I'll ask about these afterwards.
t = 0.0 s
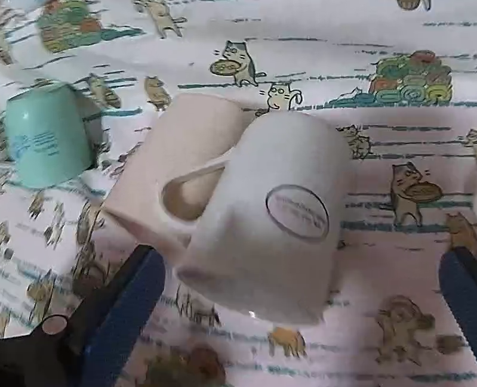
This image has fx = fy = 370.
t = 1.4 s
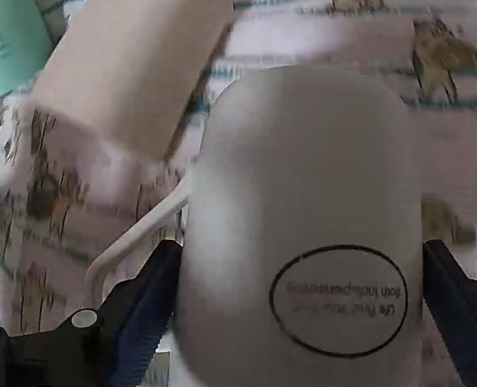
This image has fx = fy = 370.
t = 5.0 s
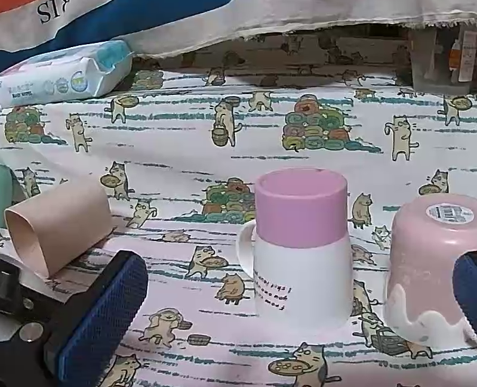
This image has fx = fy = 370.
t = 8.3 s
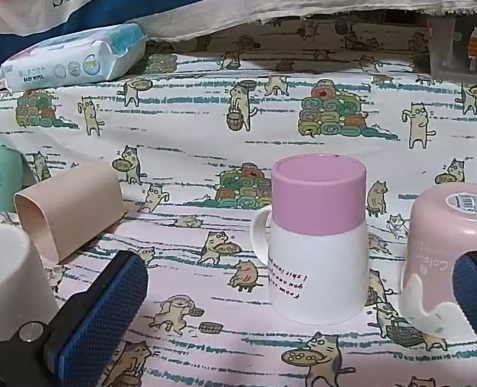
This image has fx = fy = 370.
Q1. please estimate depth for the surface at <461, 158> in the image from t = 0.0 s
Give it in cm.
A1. Roughly 23.9 centimetres from the viewpoint.

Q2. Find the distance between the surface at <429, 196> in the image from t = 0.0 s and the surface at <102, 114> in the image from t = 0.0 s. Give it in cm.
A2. Straight line: 33.8 centimetres.

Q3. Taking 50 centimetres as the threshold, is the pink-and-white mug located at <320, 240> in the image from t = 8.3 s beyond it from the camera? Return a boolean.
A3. False

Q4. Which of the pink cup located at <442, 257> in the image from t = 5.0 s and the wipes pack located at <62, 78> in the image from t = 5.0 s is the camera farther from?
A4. My answer is the wipes pack.

